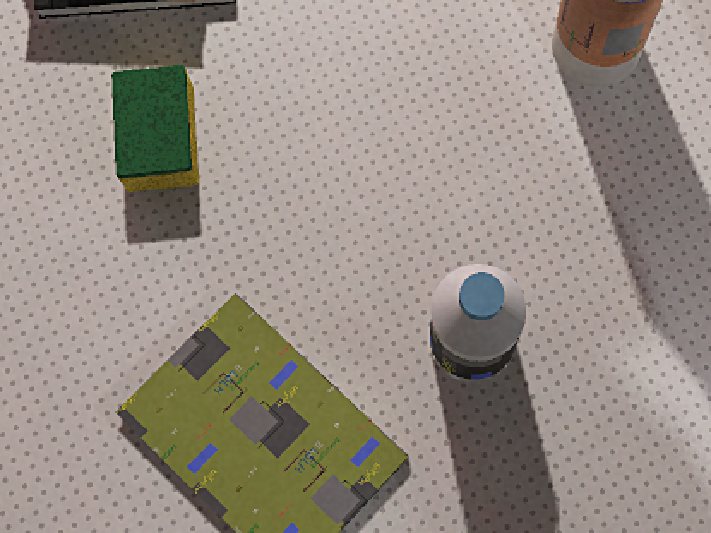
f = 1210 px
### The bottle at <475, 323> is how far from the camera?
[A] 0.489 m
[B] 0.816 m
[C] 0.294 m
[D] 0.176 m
[B]

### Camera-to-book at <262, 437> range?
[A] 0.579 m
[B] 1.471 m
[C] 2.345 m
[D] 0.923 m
[D]

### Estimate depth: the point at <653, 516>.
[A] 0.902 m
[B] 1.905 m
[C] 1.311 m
[A]

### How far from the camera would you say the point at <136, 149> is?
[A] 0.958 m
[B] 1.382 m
[A]

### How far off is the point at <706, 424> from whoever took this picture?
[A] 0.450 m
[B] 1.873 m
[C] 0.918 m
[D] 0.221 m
[C]

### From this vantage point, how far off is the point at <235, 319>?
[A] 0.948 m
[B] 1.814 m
[A]

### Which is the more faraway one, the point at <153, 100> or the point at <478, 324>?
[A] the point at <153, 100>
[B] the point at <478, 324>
[A]

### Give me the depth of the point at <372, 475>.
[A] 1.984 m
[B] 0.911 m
[B]

